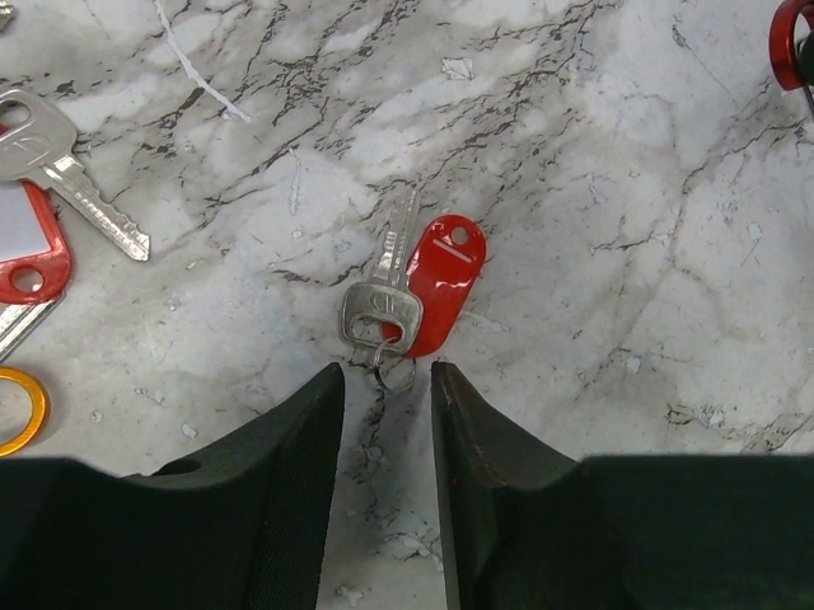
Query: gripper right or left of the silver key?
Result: right
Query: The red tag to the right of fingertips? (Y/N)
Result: N
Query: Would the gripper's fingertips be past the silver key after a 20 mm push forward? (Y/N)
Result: N
